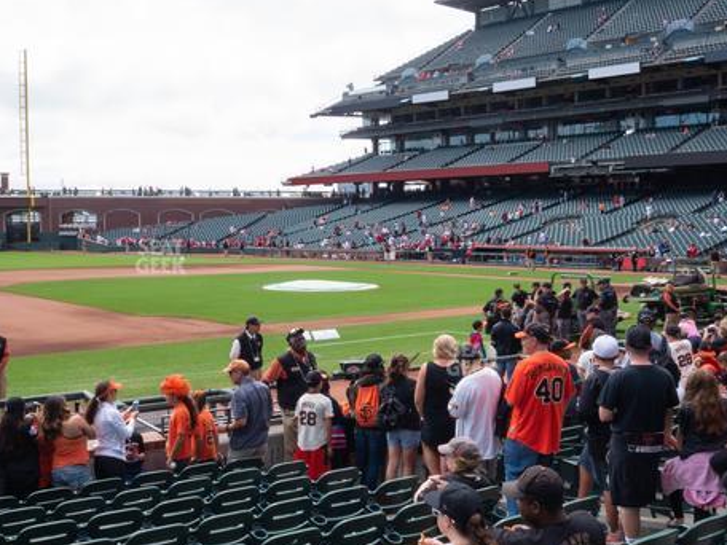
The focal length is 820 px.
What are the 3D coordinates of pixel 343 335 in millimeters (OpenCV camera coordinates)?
(-593, 1857, 24068)

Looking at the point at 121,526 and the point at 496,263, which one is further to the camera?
the point at 496,263

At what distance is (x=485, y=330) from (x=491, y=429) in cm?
1250

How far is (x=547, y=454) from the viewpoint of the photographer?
7.79m

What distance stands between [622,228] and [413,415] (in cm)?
4750

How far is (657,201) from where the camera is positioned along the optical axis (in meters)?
56.7

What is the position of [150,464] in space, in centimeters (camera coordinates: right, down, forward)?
(-266, 240, 1006)

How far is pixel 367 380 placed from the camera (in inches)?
362

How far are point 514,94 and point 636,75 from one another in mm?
11604

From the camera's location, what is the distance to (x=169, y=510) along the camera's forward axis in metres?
6.93

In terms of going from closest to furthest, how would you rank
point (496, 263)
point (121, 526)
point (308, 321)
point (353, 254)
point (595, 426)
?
point (121, 526), point (595, 426), point (308, 321), point (496, 263), point (353, 254)

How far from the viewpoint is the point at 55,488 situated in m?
8.27

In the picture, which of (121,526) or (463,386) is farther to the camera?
(463,386)

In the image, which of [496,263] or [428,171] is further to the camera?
[428,171]

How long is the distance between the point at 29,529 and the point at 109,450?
2658 mm

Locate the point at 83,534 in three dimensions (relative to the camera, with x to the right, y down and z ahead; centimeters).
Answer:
(-225, 211, 644)

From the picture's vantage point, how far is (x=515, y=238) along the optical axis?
58.1 meters

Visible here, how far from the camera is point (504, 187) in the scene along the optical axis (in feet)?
236

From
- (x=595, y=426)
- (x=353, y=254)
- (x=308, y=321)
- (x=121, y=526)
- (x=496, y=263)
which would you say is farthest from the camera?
(x=353, y=254)

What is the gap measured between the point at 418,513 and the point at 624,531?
1784 millimetres

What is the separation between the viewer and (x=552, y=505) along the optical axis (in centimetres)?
476

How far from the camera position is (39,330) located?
2609cm

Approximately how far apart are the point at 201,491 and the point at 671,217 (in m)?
50.2
